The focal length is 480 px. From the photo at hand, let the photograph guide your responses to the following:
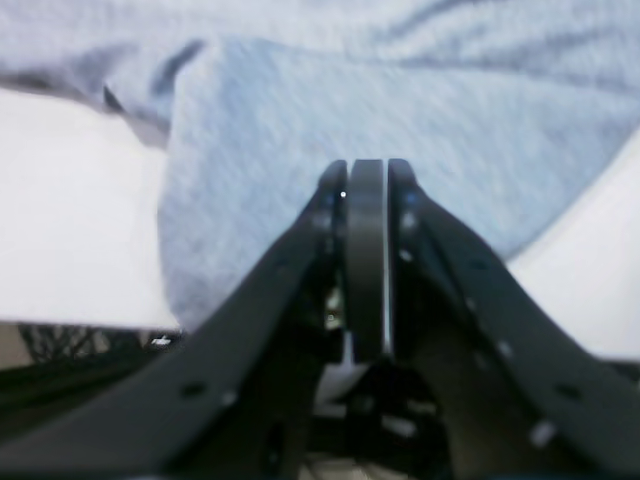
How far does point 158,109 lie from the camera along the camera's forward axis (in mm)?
209

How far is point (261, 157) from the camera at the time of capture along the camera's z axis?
194mm

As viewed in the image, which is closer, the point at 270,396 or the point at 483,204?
the point at 270,396

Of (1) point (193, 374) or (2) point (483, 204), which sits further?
(2) point (483, 204)

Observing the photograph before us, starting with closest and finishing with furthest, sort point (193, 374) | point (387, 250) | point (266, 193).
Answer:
1. point (193, 374)
2. point (387, 250)
3. point (266, 193)

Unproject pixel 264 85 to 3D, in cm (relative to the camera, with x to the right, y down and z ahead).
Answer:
(-2.1, -6.3, 19.9)

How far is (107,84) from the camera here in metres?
0.216

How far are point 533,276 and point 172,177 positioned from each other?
0.150m

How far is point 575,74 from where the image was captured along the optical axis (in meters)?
0.202

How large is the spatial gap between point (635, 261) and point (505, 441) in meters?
0.174

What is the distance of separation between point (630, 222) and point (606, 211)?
0.039 ft

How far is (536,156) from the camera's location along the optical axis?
0.648ft

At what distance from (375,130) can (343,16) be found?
0.180 feet

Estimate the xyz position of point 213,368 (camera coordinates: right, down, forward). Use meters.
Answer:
(-0.013, 0.016, 0.065)

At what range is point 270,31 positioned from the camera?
0.214m

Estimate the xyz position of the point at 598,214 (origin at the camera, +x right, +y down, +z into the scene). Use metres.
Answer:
(0.124, -0.011, 0.195)

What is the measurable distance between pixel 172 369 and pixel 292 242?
32 millimetres

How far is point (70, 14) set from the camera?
0.222m

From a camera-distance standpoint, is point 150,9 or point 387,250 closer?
point 387,250

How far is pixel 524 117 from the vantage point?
20.0 cm

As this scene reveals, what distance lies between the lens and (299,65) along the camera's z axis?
0.204m

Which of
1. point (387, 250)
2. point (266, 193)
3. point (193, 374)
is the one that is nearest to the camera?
point (193, 374)

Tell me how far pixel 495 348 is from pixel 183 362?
41 mm
